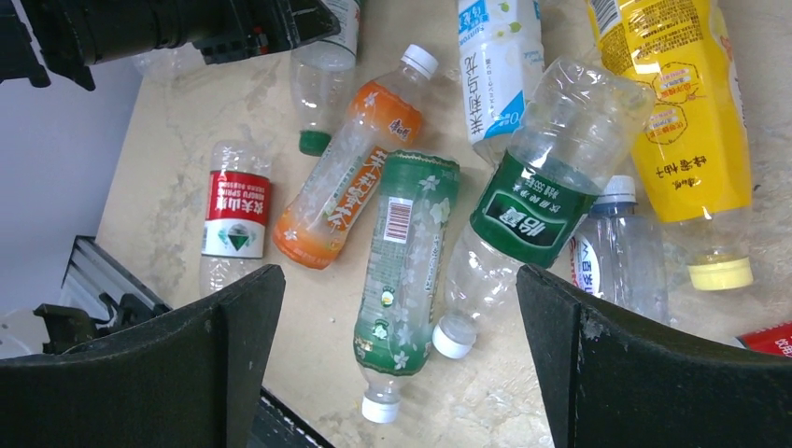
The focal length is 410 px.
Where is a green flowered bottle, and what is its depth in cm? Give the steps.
Pixel: (391, 343)
Edge pixels: (378, 422), (424, 154)
Apparent span = √((424 - 378)² + (422 - 154)²) = 272 px
Actual span ≈ 21.6 cm
Depth = focal length · actual span / apparent span = 410 · 21.6 / 272 = 32.6 cm
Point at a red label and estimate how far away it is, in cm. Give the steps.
Pixel: (240, 190)
Edge pixels: (210, 194), (269, 200)
Apparent span = √((269 - 210)² + (200 - 194)²) = 59 px
Actual span ≈ 6.0 cm
Depth = focal length · actual span / apparent span = 410 · 6.0 / 59 = 41.7 cm
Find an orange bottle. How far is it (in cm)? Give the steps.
Pixel: (380, 130)
Edge pixels: (296, 261), (426, 51)
Apparent span = √((426 - 296)² + (261 - 51)²) = 247 px
Actual span ≈ 21.3 cm
Depth = focal length · actual span / apparent span = 410 · 21.3 / 247 = 35.4 cm
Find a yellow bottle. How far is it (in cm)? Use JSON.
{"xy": [664, 44], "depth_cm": 23.0}
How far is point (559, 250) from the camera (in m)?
0.252
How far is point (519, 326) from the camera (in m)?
0.319
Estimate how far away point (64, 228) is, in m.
0.664
